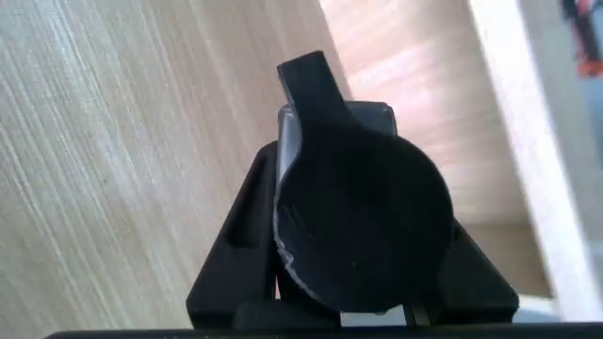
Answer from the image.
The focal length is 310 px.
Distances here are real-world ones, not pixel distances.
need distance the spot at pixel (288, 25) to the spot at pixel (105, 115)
~27.9 centimetres
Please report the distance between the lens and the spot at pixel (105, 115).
~27.0 centimetres
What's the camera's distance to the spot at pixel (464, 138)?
~37.2 centimetres
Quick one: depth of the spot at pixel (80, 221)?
~24.8 centimetres
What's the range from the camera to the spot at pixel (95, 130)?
~26.3 centimetres
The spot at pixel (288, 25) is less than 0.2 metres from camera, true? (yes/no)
no
